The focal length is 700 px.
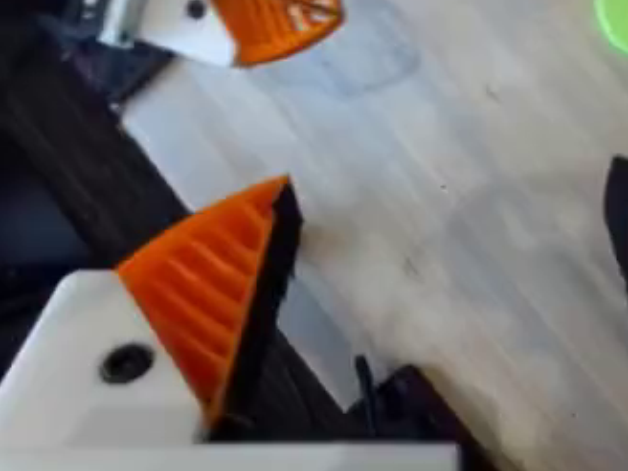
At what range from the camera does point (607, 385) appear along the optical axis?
49.8 centimetres

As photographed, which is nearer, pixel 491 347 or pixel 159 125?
pixel 491 347

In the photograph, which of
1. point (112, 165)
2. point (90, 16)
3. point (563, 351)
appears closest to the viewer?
point (90, 16)

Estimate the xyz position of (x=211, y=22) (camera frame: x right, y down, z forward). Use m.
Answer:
(-0.049, -0.105, 0.350)

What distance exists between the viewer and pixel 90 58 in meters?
0.58

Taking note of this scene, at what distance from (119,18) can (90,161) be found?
151.7 cm

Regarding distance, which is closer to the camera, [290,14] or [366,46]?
[290,14]

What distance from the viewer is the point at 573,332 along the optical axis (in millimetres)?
501

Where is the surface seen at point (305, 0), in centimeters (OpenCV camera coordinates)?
(-0.4, -11.6, 34.6)

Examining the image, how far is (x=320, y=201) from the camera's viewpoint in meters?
0.55

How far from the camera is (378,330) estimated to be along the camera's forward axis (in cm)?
54.7

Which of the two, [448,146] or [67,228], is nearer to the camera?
[448,146]

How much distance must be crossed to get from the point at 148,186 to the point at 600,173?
1407 mm

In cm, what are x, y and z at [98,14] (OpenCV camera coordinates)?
(-10.0, -10.5, 34.5)

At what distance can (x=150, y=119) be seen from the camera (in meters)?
0.59

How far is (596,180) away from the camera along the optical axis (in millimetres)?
484

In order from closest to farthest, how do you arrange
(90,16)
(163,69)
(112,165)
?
(90,16) → (163,69) → (112,165)

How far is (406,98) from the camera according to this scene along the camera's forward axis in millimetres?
521

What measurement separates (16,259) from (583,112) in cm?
166.0

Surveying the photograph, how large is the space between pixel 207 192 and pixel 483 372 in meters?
0.26

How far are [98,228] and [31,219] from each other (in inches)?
6.93

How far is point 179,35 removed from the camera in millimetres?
357

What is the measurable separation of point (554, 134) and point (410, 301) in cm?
16.6
